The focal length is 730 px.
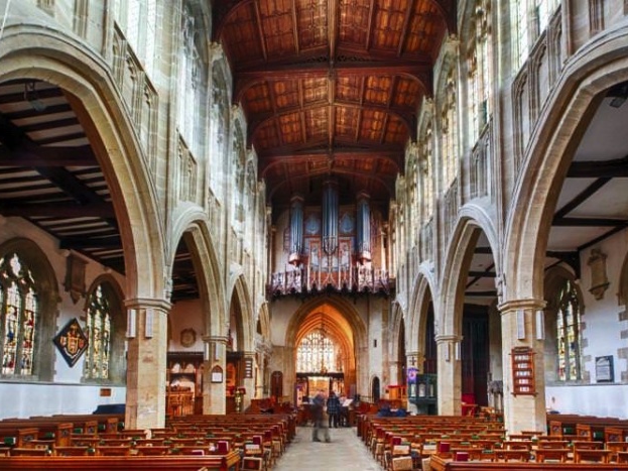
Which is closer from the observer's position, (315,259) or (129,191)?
(129,191)

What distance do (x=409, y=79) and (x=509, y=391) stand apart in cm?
1384

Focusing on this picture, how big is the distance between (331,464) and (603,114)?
8.49 meters

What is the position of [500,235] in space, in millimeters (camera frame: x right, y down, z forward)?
(3571, 0, 14003)

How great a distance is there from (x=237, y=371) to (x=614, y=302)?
575 inches

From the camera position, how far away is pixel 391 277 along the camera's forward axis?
3344cm

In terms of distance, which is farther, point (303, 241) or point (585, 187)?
point (303, 241)

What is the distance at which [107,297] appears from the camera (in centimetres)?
2239

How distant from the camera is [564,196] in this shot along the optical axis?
1530cm

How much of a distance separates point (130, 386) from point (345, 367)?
3102cm

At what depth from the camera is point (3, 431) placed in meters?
11.0

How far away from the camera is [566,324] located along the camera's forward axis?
822 inches

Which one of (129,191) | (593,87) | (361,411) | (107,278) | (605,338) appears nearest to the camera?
(593,87)

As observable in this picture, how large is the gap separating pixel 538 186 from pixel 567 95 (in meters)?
2.01

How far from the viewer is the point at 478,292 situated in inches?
1122

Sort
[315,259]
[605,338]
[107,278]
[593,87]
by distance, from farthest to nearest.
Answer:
[315,259]
[107,278]
[605,338]
[593,87]

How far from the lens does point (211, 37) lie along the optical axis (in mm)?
19706

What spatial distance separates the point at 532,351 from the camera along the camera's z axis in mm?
12928

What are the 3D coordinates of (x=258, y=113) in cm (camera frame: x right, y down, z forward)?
(-209, -461, 2777)

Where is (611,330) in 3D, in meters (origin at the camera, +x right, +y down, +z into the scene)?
(7.14, 2.28, 17.52)

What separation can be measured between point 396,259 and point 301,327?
11904 millimetres

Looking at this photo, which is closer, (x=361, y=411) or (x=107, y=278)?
(x=107, y=278)

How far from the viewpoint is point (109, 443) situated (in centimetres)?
1017
